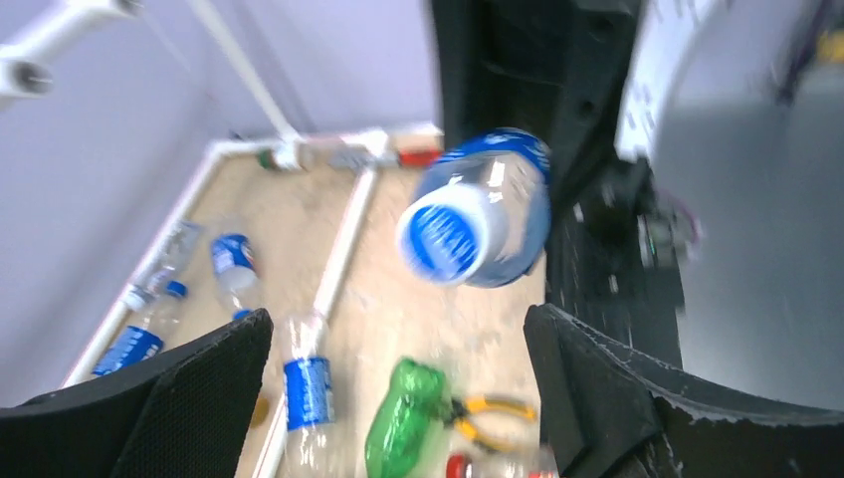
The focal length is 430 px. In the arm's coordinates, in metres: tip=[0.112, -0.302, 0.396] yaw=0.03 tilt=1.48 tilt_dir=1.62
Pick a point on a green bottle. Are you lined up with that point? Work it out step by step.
Green bottle: at (403, 423)
Going straight down, the gripper lands at: (518, 475)
Error right in the picture: about -0.112 m
Error up in the picture: about 0.047 m
Picture right, in the arm's axes = (cos(yaw), sin(yaw)) = (cos(0.03), sin(0.03)) = (1.000, 0.030)
Picture up, in the arm's axes = (-sin(yaw), cos(yaw)) = (-0.030, 1.000)
Move = error right * picture right + error up * picture up = -0.112 * (1.000, 0.030) + 0.047 * (-0.030, 1.000) = (-0.113, 0.044) m
Target = tip + move = (0.112, -0.302) + (-0.113, 0.044) = (-0.001, -0.258) m
Distance to move = sqrt((-0.113)^2 + 0.044^2) = 0.121 m
Lined up (within 0.02 m)? 0.121 >= 0.02, so no
